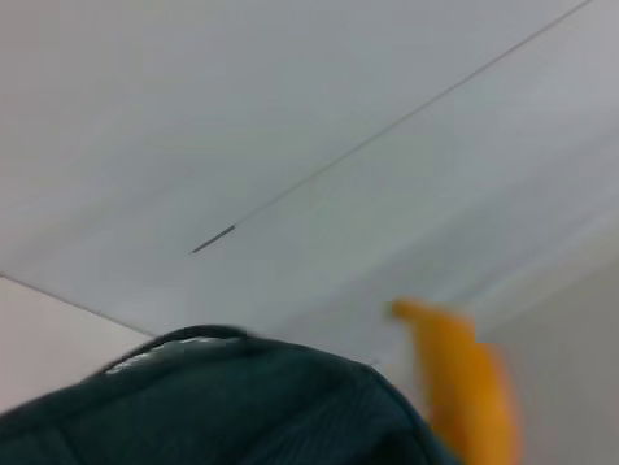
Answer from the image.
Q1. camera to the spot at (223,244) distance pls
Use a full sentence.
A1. Judging by eye, the spot at (223,244) is 0.683 m from the camera.

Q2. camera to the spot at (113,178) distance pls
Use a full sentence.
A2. The distance from the camera to the spot at (113,178) is 0.525 m.

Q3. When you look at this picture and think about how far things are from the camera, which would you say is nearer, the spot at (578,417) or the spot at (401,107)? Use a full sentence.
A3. Between the spot at (578,417) and the spot at (401,107), the one closer to the camera is the spot at (401,107).

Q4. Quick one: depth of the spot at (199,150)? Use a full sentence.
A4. The spot at (199,150) appears at a camera distance of 0.543 m.

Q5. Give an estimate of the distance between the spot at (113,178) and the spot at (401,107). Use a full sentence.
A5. The actual distance between the spot at (113,178) and the spot at (401,107) is close to 0.232 m.

